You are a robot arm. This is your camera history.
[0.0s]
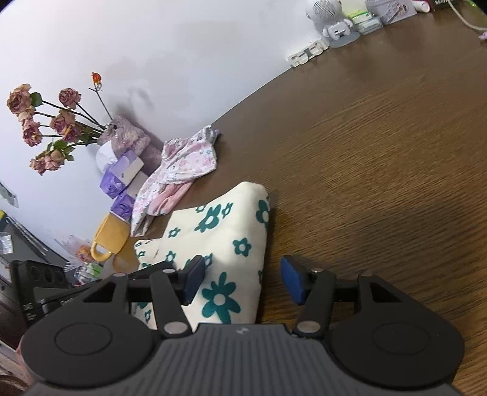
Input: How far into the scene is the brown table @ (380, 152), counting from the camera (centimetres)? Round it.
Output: 17 centimeters, roughly.
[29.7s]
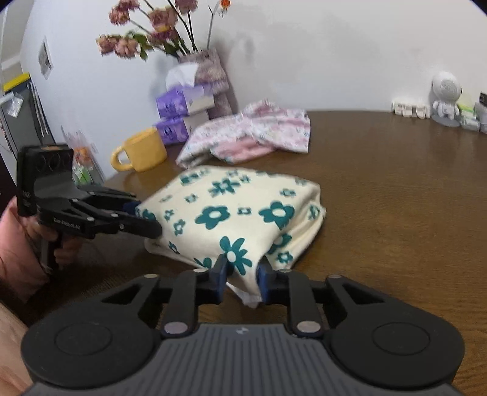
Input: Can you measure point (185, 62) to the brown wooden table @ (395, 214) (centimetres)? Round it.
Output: About 64 centimeters, straight-line.
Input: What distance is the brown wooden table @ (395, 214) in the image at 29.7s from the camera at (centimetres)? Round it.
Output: Roughly 21 centimeters from the viewpoint.
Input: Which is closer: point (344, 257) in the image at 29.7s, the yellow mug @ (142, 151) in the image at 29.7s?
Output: Point (344, 257) in the image at 29.7s is closest.
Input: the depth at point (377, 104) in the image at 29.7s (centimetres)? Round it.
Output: Close to 49 centimeters.
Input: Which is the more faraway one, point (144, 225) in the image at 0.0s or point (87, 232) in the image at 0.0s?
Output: Point (87, 232) in the image at 0.0s is the more distant one.
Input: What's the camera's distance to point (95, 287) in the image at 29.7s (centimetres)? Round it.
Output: 23 centimeters.
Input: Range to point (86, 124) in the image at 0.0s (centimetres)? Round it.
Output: Estimated at 58 centimeters.
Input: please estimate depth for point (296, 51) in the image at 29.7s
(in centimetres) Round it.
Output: 51 centimeters, roughly.
